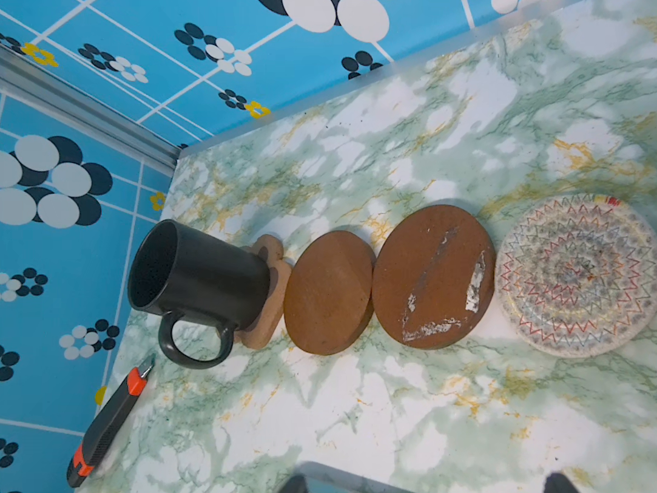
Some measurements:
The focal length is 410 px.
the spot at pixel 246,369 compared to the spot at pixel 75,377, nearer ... spot at pixel 246,369
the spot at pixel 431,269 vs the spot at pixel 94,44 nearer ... spot at pixel 431,269
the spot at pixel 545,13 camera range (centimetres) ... 32.6
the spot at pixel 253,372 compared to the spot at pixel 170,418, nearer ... spot at pixel 253,372
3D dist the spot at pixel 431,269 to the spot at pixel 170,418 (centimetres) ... 36.4
